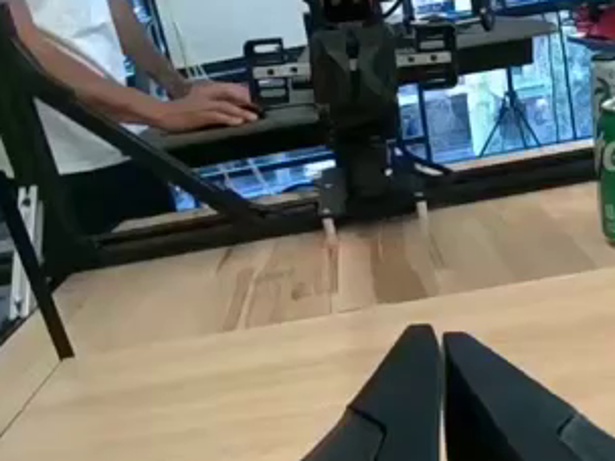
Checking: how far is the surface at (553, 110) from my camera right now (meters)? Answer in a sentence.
The distance between the lens and the surface at (553, 110) is 3.164 meters.
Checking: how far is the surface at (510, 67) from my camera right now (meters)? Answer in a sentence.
The distance between the lens and the surface at (510, 67) is 1.133 meters.
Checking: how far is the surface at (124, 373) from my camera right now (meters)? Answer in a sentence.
The distance between the lens and the surface at (124, 373) is 0.437 meters.
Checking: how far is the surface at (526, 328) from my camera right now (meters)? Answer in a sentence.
The distance between the lens and the surface at (526, 328) is 0.376 meters.
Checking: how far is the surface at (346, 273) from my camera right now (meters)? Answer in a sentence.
The distance between the lens and the surface at (346, 273) is 0.630 meters.
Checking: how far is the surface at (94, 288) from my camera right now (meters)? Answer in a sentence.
The distance between the lens and the surface at (94, 288) is 0.739 meters.
